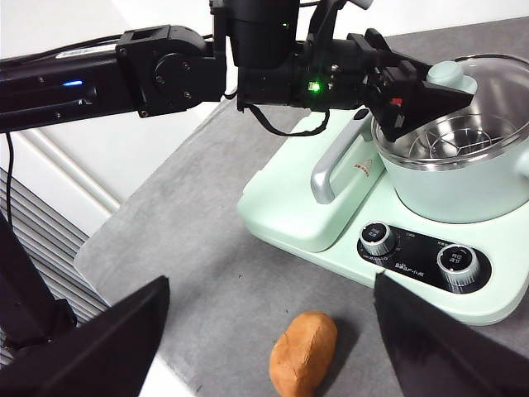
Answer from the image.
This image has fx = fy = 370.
Input: Reading across the image the way English is read, which one comes later, the chrome handle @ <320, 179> or the knob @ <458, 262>?
Output: The knob
Input: A vertical partition drawn in the image halfway between the chrome handle and the knob splits the picture in two. Which part holds the chrome handle: left or right?
Output: Left
Input: If the photo were flipped upside down, which of the potato or the knob would end up nearer the bottom edge?
Output: The knob
Input: If the pot @ <458, 169> is the target, which direction of camera turn would worsen the aim, left or right?
Output: Left
